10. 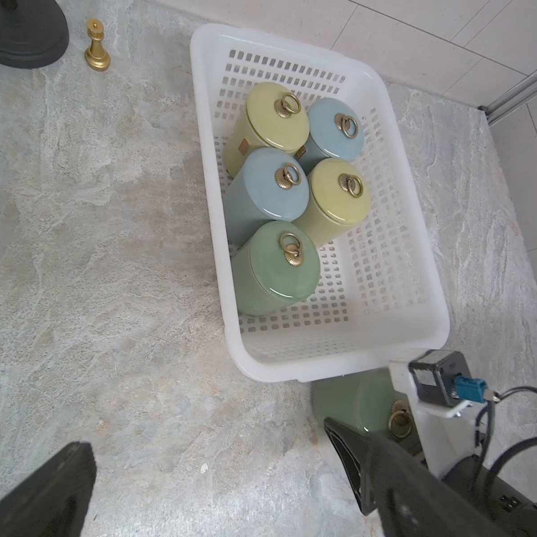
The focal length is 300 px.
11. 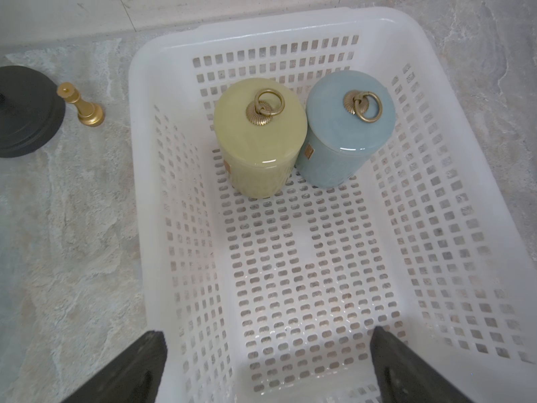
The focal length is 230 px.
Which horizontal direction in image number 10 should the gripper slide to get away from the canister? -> Left
